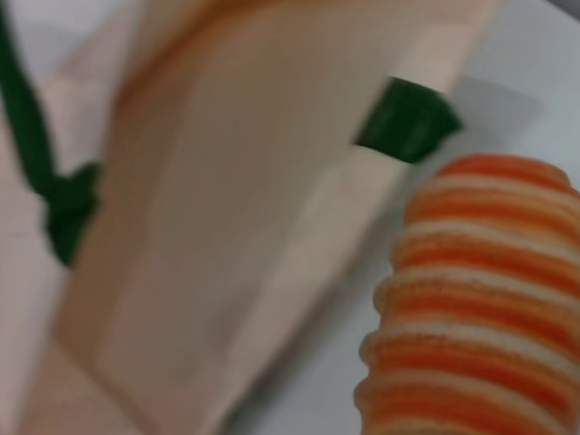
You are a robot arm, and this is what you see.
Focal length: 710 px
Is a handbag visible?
yep
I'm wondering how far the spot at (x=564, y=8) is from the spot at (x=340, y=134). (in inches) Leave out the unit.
8.1
